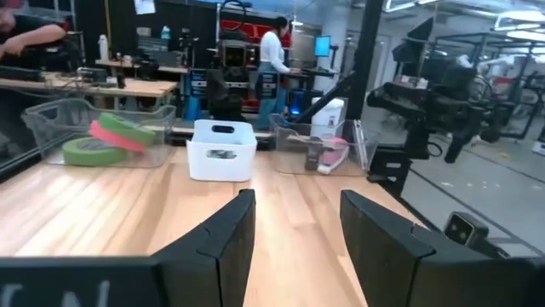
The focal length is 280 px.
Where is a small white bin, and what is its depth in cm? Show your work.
Location: (222, 145)
Opposite edges: (187, 150), (255, 150)
Apparent size = 255 - 187 = 68 px
Actual size ~ 13.1 cm
Distance = focal length * actual size / apparent size = 280 * 13.1 / 68 = 53.9 cm
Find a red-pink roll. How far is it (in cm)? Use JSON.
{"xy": [99, 132], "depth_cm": 57.4}
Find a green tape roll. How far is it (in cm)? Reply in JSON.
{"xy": [86, 152], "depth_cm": 56.0}
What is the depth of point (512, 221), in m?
2.398
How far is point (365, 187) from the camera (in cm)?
61.5
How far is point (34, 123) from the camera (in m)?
0.529
